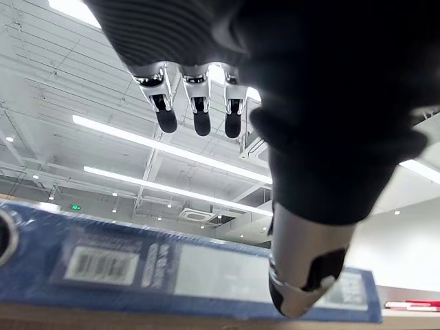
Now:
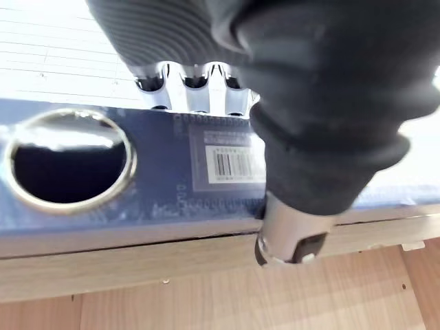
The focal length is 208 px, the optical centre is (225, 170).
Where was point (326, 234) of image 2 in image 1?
on the gripper
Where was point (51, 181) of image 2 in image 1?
out of view
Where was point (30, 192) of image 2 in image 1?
out of view
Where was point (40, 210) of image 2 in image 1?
out of view
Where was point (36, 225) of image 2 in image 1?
out of view
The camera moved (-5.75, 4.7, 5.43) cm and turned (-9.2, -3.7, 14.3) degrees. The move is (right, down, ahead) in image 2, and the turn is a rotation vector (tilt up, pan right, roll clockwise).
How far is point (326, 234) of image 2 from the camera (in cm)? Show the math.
Same point in image 1: it moves with the camera, so can't triangulate
Estimated depth ≈ 8.3 cm
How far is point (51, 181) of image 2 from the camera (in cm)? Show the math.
Same point in image 1: out of view, so can't triangulate
Estimated depth ≈ 8.0 cm
